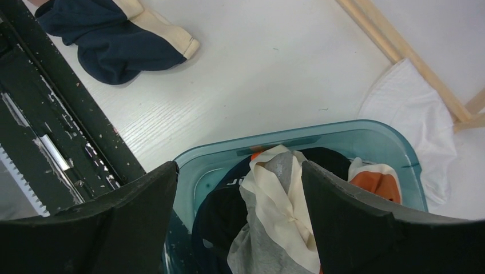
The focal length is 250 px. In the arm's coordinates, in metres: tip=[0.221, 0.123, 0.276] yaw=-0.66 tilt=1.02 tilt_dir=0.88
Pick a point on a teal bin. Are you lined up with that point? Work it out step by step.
Teal bin: at (364, 139)
Where the gripper would land if it went straight down: (232, 168)
Offset right in the picture ~ 0.194 m
Offset up in the picture ~ 0.042 m
Picture right, in the arm's axes = (cos(yaw), sin(yaw)) = (cos(-0.66), sin(-0.66)) = (0.790, -0.613)
Picture up, in the arm's axes = (-sin(yaw), cos(yaw)) = (0.613, 0.790)
Move = offset right * picture right + offset up * picture up = 0.194 * (0.790, -0.613) + 0.042 * (0.613, 0.790) = (0.179, -0.086) m
New position = tip + move = (0.221, 0.123) + (0.179, -0.086) = (0.400, 0.037) m
Distance to move = sqrt(0.179**2 + (-0.086)**2) = 0.199 m
Lined up (within 0.02 m)? 0.199 >= 0.02, so no
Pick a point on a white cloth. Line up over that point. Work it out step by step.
White cloth: at (403, 104)
Where the gripper would land if it went straight down: (232, 168)
Offset right in the picture ~ 0.283 m
Offset up in the picture ~ 0.105 m
Picture right, in the arm's axes = (cos(yaw), sin(yaw)) = (cos(-0.66), sin(-0.66)) = (0.790, -0.613)
Picture up, in the arm's axes = (-sin(yaw), cos(yaw)) = (0.613, 0.790)
Move = offset right * picture right + offset up * picture up = 0.283 * (0.790, -0.613) + 0.105 * (0.613, 0.790) = (0.288, -0.091) m
New position = tip + move = (0.221, 0.123) + (0.288, -0.091) = (0.509, 0.032) m
Distance to move = sqrt(0.288**2 + (-0.091)**2) = 0.302 m
Lined up already (within 0.02 m)? 0.302 >= 0.02, so no
